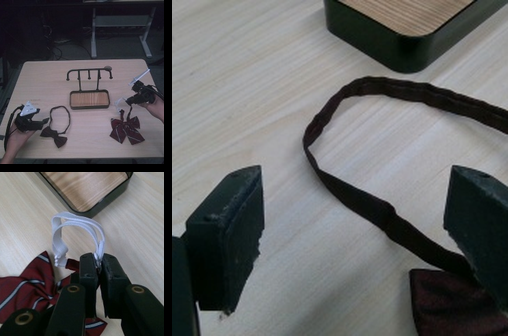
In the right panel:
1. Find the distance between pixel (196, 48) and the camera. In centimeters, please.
24.0 cm
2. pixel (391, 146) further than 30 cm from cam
no
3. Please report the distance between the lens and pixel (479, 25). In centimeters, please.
24.3 cm
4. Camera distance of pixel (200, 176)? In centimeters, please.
17.9 cm
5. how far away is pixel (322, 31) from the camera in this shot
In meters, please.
0.245 m
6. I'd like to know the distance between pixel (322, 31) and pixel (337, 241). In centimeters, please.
17.3 cm
